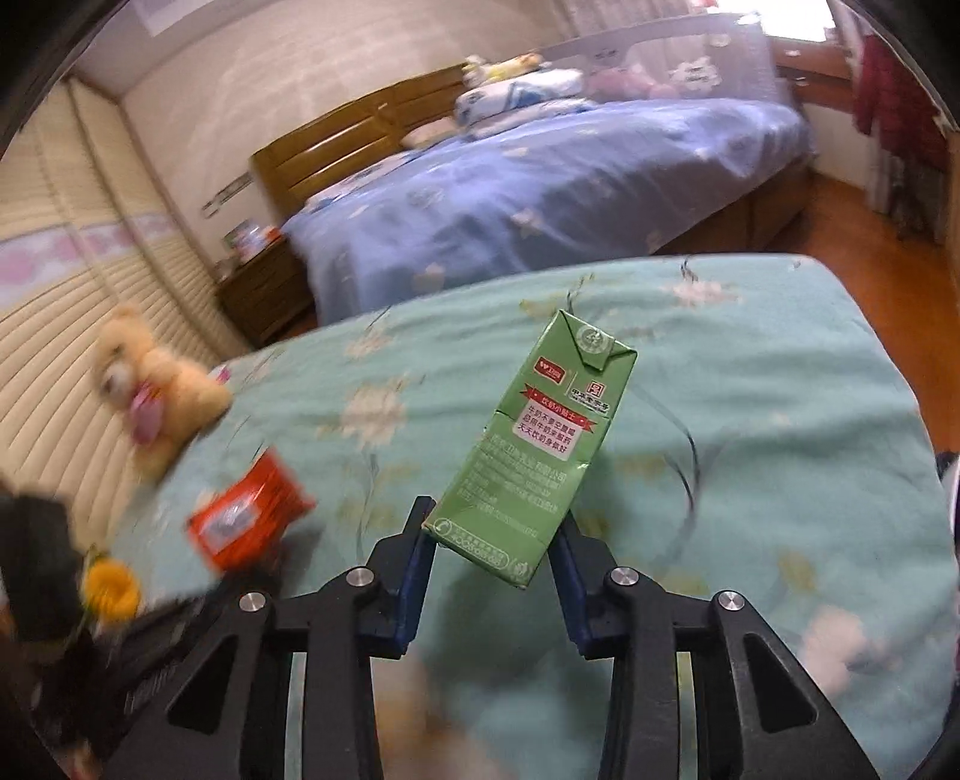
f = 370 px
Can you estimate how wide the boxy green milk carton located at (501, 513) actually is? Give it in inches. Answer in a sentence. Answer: Side to side, the width of the boxy green milk carton located at (501, 513) is about 1.1 in.
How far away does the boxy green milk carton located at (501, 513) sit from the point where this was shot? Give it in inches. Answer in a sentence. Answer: The distance from the camera to the boxy green milk carton located at (501, 513) is 3.6 in.
